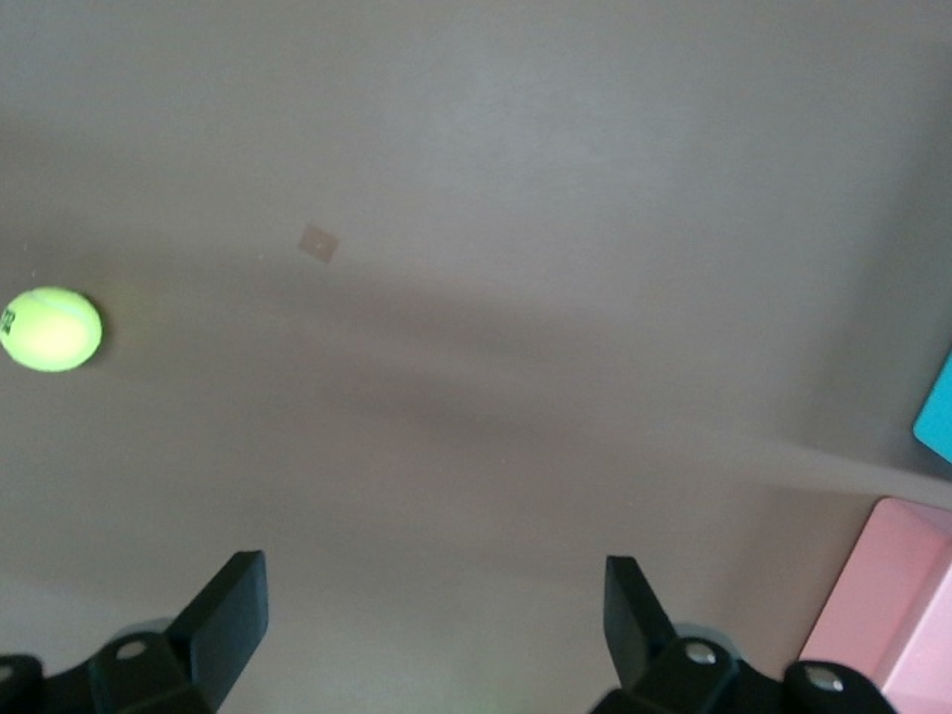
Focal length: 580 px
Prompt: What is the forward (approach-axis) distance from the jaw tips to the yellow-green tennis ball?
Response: Approx. 293 mm

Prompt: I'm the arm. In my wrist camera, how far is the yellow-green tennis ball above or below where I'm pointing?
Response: Up 51 mm

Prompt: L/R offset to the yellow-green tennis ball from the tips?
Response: Left 321 mm

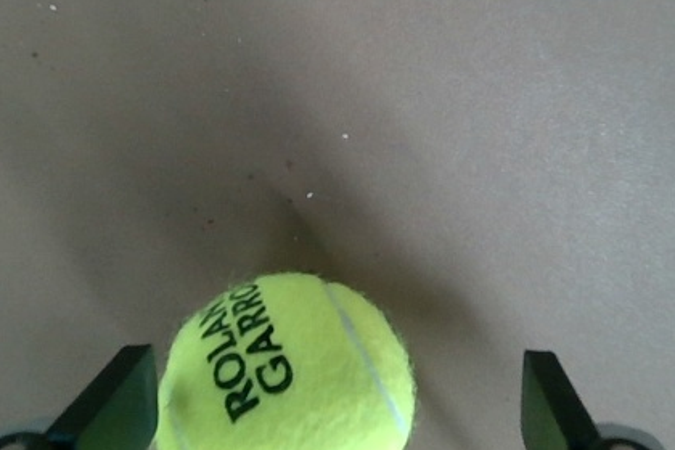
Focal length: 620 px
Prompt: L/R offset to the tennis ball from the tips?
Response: Left 11 mm

